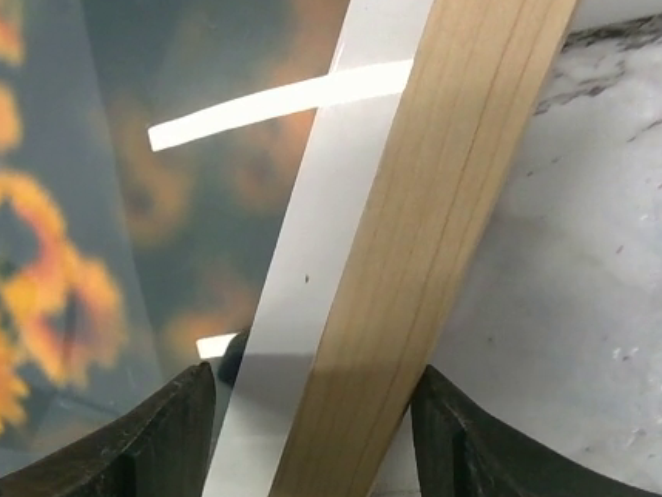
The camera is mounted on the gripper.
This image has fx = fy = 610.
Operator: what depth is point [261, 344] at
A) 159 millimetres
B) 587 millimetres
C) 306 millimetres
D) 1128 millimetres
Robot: A)
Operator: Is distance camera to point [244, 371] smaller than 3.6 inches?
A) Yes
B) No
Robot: B)
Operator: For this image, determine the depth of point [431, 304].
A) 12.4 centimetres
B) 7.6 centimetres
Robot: A)
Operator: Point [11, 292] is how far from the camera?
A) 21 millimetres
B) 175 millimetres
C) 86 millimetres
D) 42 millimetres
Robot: B)
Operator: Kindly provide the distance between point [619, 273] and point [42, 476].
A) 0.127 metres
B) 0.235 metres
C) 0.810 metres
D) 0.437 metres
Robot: A)
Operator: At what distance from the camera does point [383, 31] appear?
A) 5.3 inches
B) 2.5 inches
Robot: A)
